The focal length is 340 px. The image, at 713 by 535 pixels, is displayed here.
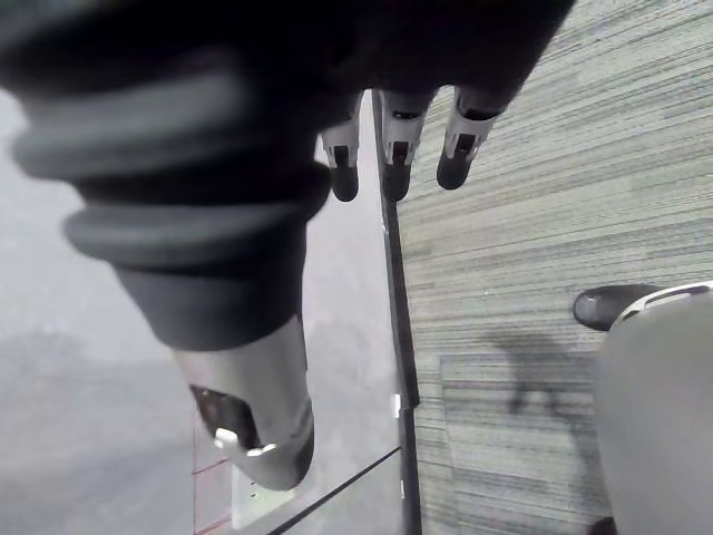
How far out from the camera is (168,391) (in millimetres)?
341

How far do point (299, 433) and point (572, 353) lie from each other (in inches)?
24.01

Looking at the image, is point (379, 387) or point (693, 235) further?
point (379, 387)

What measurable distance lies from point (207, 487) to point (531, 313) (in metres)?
0.551

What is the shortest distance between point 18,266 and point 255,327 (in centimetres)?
30.8

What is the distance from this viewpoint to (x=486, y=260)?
0.643 meters

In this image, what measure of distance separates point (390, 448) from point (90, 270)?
627 mm

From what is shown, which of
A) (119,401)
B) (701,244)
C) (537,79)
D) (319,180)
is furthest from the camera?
(537,79)

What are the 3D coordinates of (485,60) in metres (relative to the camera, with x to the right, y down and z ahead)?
(0.026, -0.041, 0.063)

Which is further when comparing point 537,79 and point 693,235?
point 537,79

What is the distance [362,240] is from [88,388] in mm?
546

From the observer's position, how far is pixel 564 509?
0.534 metres

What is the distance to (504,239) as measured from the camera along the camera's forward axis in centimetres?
62.8

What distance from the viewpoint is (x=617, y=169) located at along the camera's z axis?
0.542 metres

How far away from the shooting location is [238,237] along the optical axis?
54mm

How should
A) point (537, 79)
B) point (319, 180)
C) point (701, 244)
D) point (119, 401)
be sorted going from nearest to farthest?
point (319, 180), point (119, 401), point (701, 244), point (537, 79)

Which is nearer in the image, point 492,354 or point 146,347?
point 146,347

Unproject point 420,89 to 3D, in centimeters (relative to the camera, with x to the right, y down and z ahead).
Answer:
(1.5, -3.9, 6.8)

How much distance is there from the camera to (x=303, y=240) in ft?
0.215

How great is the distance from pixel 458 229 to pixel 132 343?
583 millimetres

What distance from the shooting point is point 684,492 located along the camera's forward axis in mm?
119

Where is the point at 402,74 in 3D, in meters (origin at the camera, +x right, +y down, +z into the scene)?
(0.010, -0.038, 0.061)

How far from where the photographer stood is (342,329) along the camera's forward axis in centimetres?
62.0
